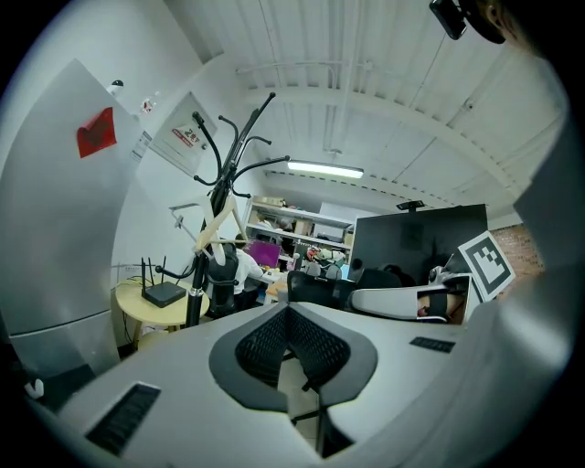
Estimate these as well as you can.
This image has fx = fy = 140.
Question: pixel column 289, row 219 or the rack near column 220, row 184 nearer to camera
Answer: the rack near column 220, row 184

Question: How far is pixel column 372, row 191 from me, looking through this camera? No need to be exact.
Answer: roughly 297 centimetres

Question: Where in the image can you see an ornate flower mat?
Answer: I can't find the ornate flower mat in this picture.

